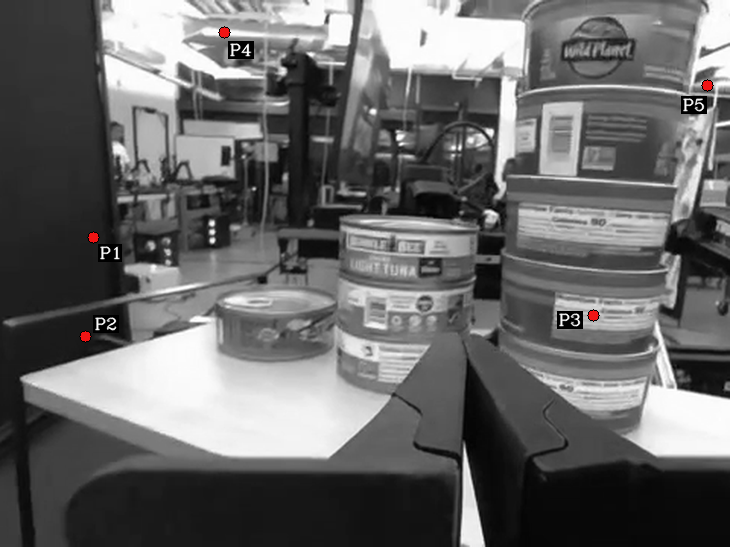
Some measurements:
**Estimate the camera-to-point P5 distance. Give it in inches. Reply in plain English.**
Somewhere near 190.5 inches.

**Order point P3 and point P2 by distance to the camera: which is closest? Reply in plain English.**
Point P3 is closest.

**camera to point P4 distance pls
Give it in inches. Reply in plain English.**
Its depth is about 209.3 inches.

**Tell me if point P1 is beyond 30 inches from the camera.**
Yes.

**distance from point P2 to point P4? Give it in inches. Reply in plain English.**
Around 174.4 inches, point to point.

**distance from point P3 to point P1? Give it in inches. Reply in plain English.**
The distance is about 77.2 inches.

